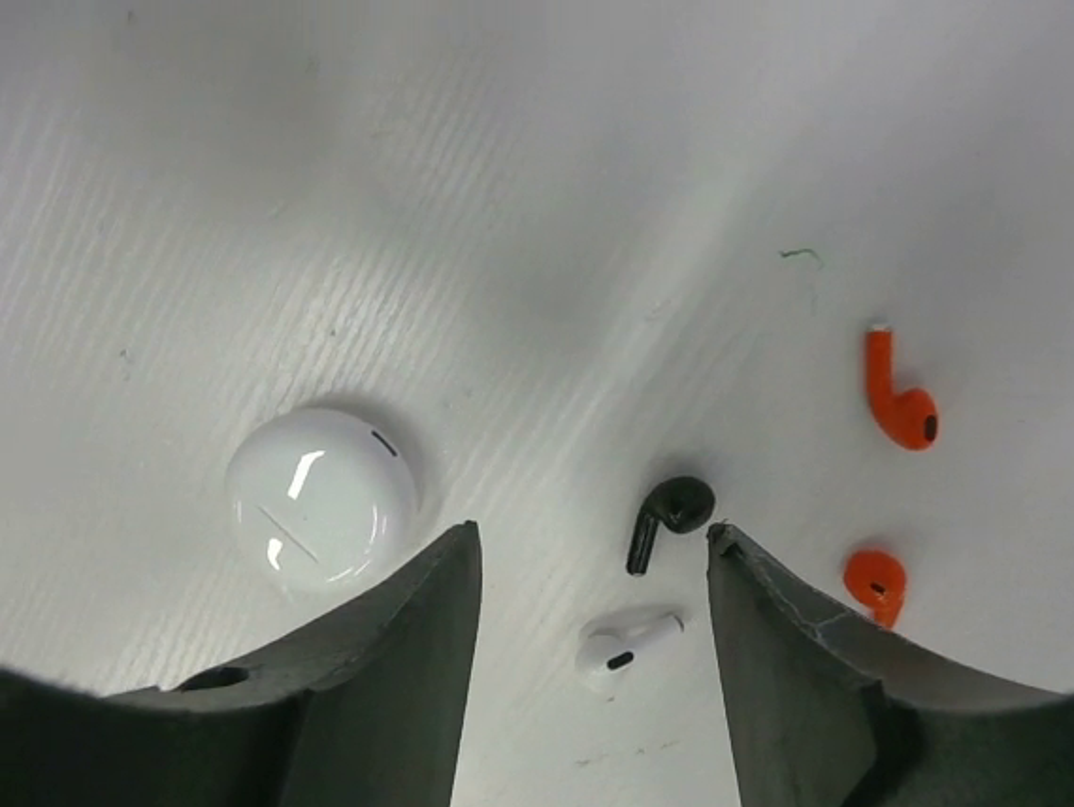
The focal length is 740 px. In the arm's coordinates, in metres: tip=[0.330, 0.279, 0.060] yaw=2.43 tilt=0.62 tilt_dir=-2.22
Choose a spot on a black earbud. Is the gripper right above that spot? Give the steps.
Black earbud: pixel (667, 519)
Going straight down, the gripper lands at: (602, 468)
Gap right in the picture ~ 0.017 m
Gap up in the picture ~ -0.012 m
Picture right, in the arm's axes = (cos(yaw), sin(yaw)) = (cos(2.43), sin(2.43)) = (-0.757, 0.653)
Picture up, in the arm's axes = (-sin(yaw), cos(yaw)) = (-0.653, -0.757)
Move = gap right * picture right + gap up * picture up = 0.017 * (-0.757, 0.653) + (-0.012) * (-0.653, -0.757) = (-0.005, 0.020) m
Target = tip + move = (0.330, 0.279) + (-0.005, 0.020) = (0.325, 0.299) m
Length of the move = sqrt((-0.005)**2 + 0.020**2) = 0.021 m
Lined up (within 0.02 m)? 0.021 >= 0.02, so no
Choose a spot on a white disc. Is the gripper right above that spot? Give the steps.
White disc: pixel (321, 498)
Going straight down, the gripper lands at: (602, 468)
Gap right in the picture ~ -0.070 m
Gap up in the picture ~ -0.004 m
Picture right, in the arm's axes = (cos(yaw), sin(yaw)) = (cos(2.43), sin(2.43)) = (-0.757, 0.653)
Picture up, in the arm's axes = (-sin(yaw), cos(yaw)) = (-0.653, -0.757)
Move = gap right * picture right + gap up * picture up = -0.070 * (-0.757, 0.653) + (-0.004) * (-0.653, -0.757) = (0.056, -0.043) m
Target = tip + move = (0.330, 0.279) + (0.056, -0.043) = (0.386, 0.236) m
Length of the move = sqrt(0.056**2 + (-0.043)**2) = 0.071 m
Lined up (within 0.02 m)? 0.071 >= 0.02, so no
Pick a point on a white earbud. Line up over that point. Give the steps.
White earbud: pixel (628, 647)
Going straight down, the gripper lands at: (602, 468)
Gap right in the picture ~ 0.007 m
Gap up in the picture ~ -0.049 m
Picture right, in the arm's axes = (cos(yaw), sin(yaw)) = (cos(2.43), sin(2.43)) = (-0.757, 0.653)
Picture up, in the arm's axes = (-sin(yaw), cos(yaw)) = (-0.653, -0.757)
Move = gap right * picture right + gap up * picture up = 0.007 * (-0.757, 0.653) + (-0.049) * (-0.653, -0.757) = (0.027, 0.042) m
Target = tip + move = (0.330, 0.279) + (0.027, 0.042) = (0.357, 0.321) m
Length of the move = sqrt(0.027**2 + 0.042**2) = 0.050 m
Already lined up (within 0.02 m)? 0.050 >= 0.02, so no
